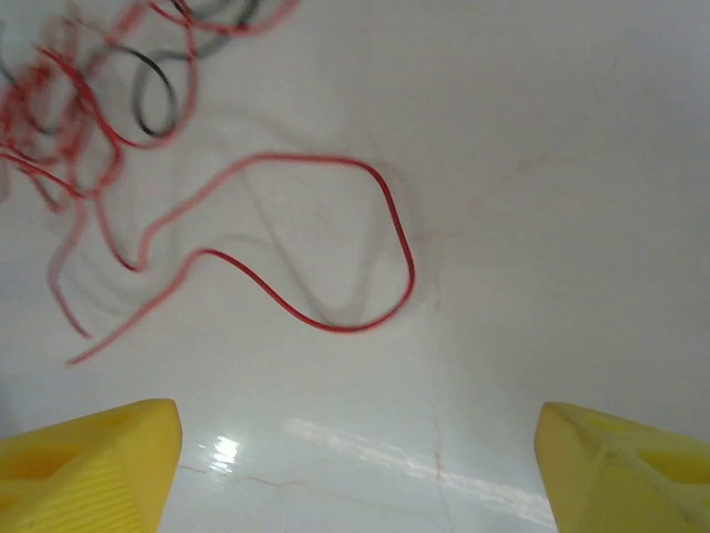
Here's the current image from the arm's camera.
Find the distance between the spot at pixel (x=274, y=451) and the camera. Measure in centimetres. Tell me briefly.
Around 25 cm.
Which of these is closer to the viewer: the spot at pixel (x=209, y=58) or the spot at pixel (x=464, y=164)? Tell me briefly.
The spot at pixel (x=464, y=164).
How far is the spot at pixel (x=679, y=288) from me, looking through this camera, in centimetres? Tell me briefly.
The spot at pixel (x=679, y=288) sits about 17 cm away.
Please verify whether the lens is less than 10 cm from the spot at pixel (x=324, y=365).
No.
